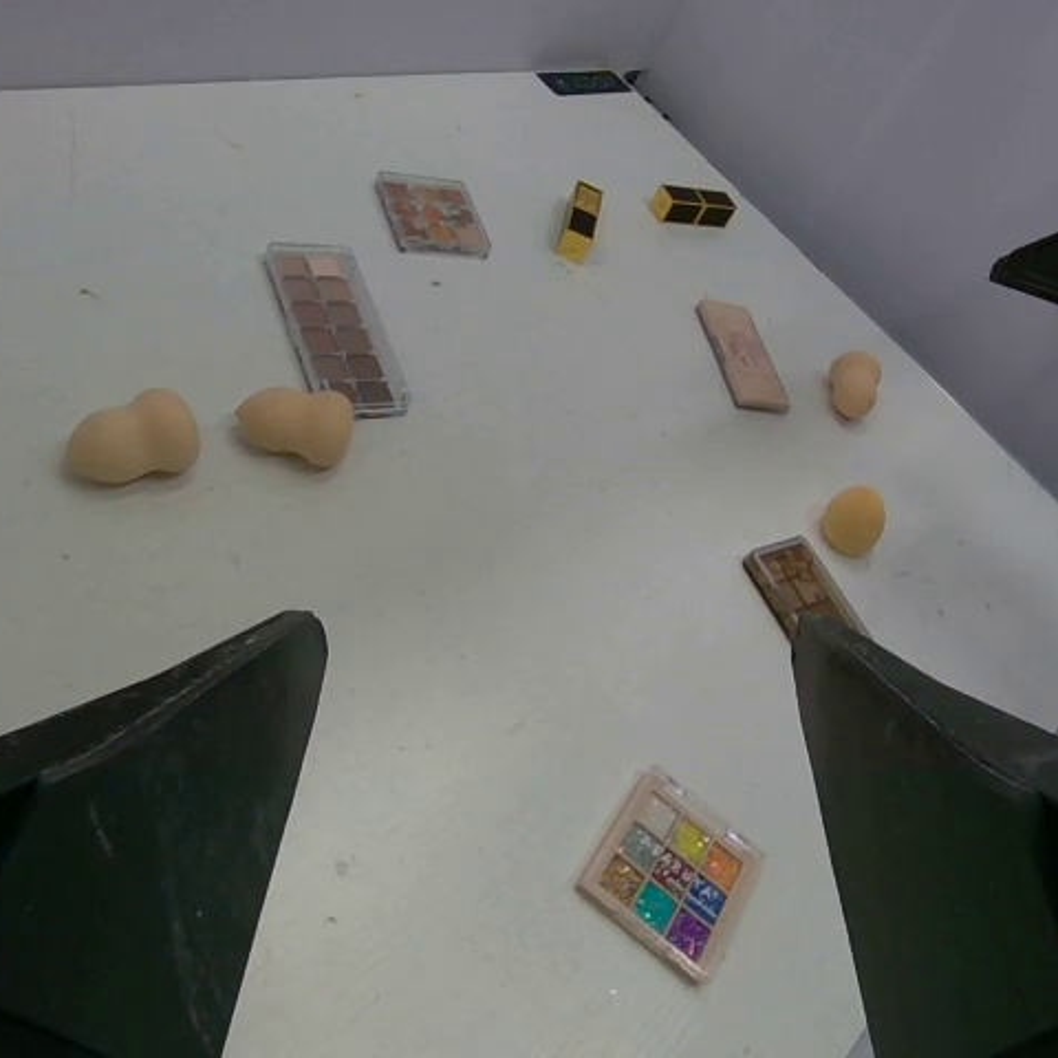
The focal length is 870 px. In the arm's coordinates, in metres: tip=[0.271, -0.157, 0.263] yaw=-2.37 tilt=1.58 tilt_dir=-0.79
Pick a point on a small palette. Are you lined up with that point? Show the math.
Small palette: at (673, 876)
Spot straight below the gripper: (319, 968)
Gap right in the image ~ 0.150 m
Gap up in the image ~ 0.054 m
Image right, in the arm's axes = (cos(yaw), sin(yaw)) = (cos(-2.37), sin(-2.37)) = (-0.717, -0.697)
Image up, in the arm's axes = (-sin(yaw), cos(yaw)) = (0.697, -0.717)
Move = gap right * image right + gap up * image up = 0.150 * (-0.717, -0.697) + 0.054 * (0.697, -0.717) = (-0.070, -0.143) m
New position = tip + move = (0.271, -0.157) + (-0.070, -0.143) = (0.201, -0.300) m
Length of the move = sqrt((-0.070)**2 + (-0.143)**2) = 0.159 m
Lined up (within 0.02 m)? 0.159 >= 0.02, so no
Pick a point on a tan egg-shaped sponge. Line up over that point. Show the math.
Tan egg-shaped sponge: at (139, 439)
Spot straight below the gripper: (319, 968)
Gap right in the image ~ -0.126 m
Gap up in the image ~ 0.197 m
Image right, in the arm's axes = (cos(yaw), sin(yaw)) = (cos(-2.37), sin(-2.37)) = (-0.717, -0.697)
Image up, in the arm's axes = (-sin(yaw), cos(yaw)) = (0.697, -0.717)
Move = gap right * image right + gap up * image up = -0.126 * (-0.717, -0.697) + 0.197 * (0.697, -0.717) = (0.228, -0.053) m
New position = tip + move = (0.271, -0.157) + (0.228, -0.053) = (0.499, -0.210) m
Length of the move = sqrt(0.228**2 + (-0.053)**2) = 0.234 m
Lined up before the move (within 0.02 m)? 0.234 >= 0.02, so no
